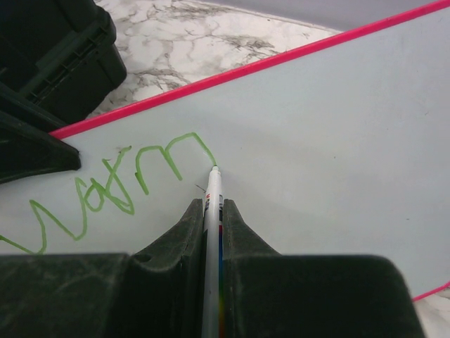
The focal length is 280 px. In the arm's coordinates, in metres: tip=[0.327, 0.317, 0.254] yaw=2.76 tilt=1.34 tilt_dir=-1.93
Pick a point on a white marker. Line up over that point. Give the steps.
White marker: at (209, 324)
Going straight down, the gripper lands at: (215, 207)
Gap right in the image: about 0.005 m (measured parallel to the ground, though from here the point appears left of the landing spot)
Gap up in the image: about -0.054 m
Image right, in the arm's axes = (cos(yaw), sin(yaw)) = (cos(2.76), sin(2.76)) = (-0.928, 0.372)
Image up, in the arm's axes = (-sin(yaw), cos(yaw)) = (-0.372, -0.928)
Move = gap right * image right + gap up * image up = 0.005 * (-0.928, 0.372) + (-0.054) * (-0.372, -0.928) = (0.015, 0.052) m
Target = tip + move = (0.327, 0.317) + (0.015, 0.052) = (0.342, 0.369) m
Length of the move = sqrt(0.015^2 + 0.052^2) = 0.054 m
Lined up before moving (within 0.02 m)? 0.054 >= 0.02, so no
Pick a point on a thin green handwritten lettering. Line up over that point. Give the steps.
Thin green handwritten lettering: at (124, 203)
Going straight down, the gripper lands at: (215, 207)
Gap right in the image: about -0.067 m
Gap up in the image: about 0.015 m
Image right, in the arm's axes = (cos(yaw), sin(yaw)) = (cos(2.76), sin(2.76)) = (-0.928, 0.372)
Image up, in the arm's axes = (-sin(yaw), cos(yaw)) = (-0.372, -0.928)
Move = gap right * image right + gap up * image up = -0.067 * (-0.928, 0.372) + 0.015 * (-0.372, -0.928) = (0.057, -0.039) m
Target = tip + move = (0.327, 0.317) + (0.057, -0.039) = (0.384, 0.278) m
Length of the move = sqrt(0.057^2 + (-0.039)^2) = 0.069 m
Lined up before moving (within 0.02 m)? 0.069 >= 0.02, so no
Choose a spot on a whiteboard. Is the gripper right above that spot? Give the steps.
Whiteboard: at (327, 141)
Going straight down, the gripper lands at: (215, 207)
Gap right in the image: about 0.077 m
Gap up in the image: about 0.061 m
Image right, in the arm's axes = (cos(yaw), sin(yaw)) = (cos(2.76), sin(2.76)) = (-0.928, 0.372)
Image up, in the arm's axes = (-sin(yaw), cos(yaw)) = (-0.372, -0.928)
Move = gap right * image right + gap up * image up = 0.077 * (-0.928, 0.372) + 0.061 * (-0.372, -0.928) = (-0.094, -0.028) m
Target = tip + move = (0.327, 0.317) + (-0.094, -0.028) = (0.233, 0.289) m
Length of the move = sqrt((-0.094)^2 + (-0.028)^2) = 0.098 m
Lined up (within 0.02 m)? 0.098 >= 0.02, so no
